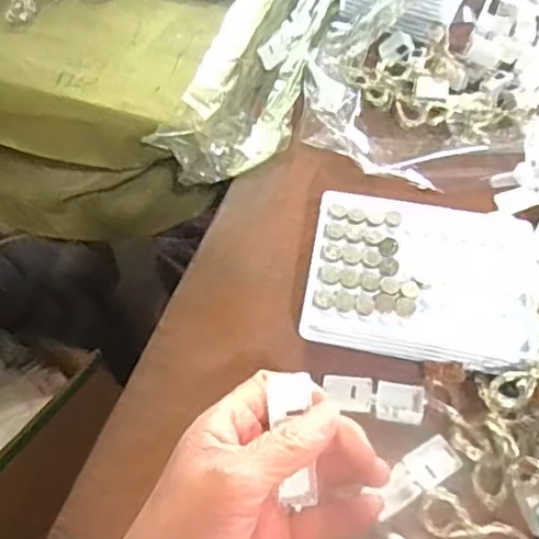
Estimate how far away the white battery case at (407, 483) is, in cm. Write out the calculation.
Edge pixels: (377, 519), (462, 461)
Real size ~ 5.3 cm
Size in pixels = sqrt((462 - 377)**2 + (519 - 461)**2) = 103 px
Focal length ~ 670 px
Depth = focal length * real size / size in pixels = 670 * 5.3 / 103 = 34.5 cm
